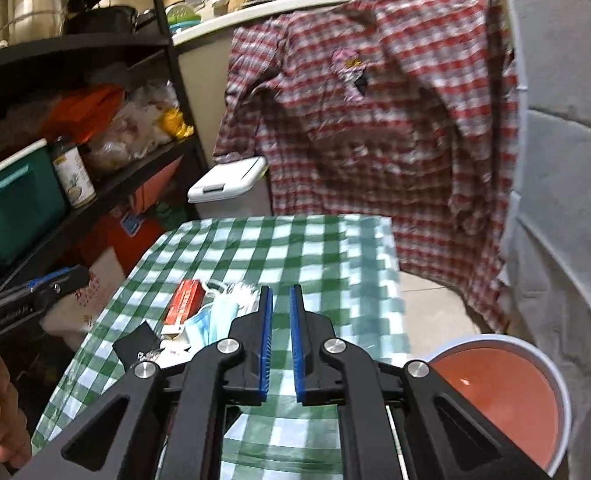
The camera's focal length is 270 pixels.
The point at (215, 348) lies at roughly 3.0 inches from the camera.
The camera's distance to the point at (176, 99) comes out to 28.4 inches.
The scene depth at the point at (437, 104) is 16.5 inches.
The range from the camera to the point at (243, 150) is 32.0 inches.
